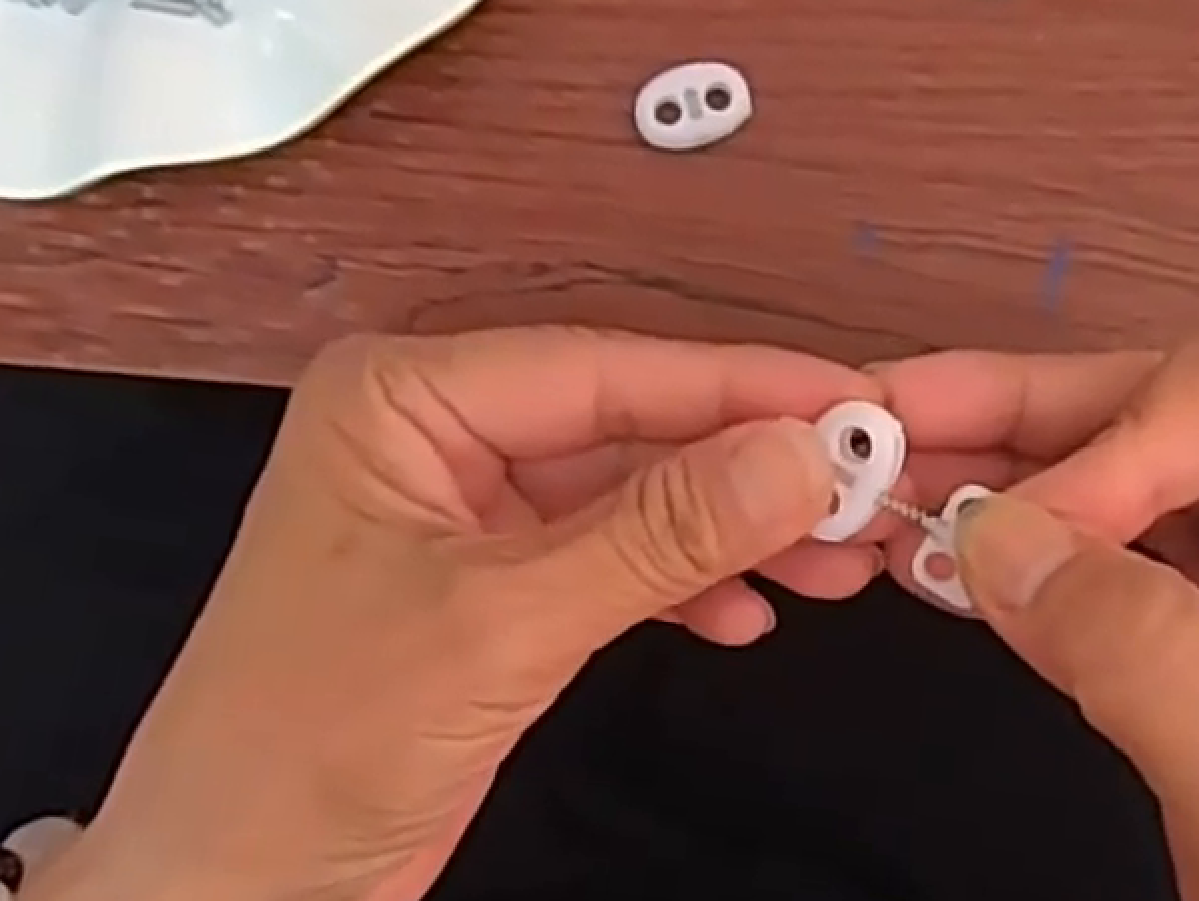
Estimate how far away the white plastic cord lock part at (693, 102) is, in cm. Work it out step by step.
Edges: (632, 107), (753, 107)
True span ≈ 2.4 cm
Span in the image = 753 - 632 = 121 px
Focal length ≈ 1370 px
Depth = focal length * true span / span in the image = 1370 * 2.4 / 121 = 27.2 cm
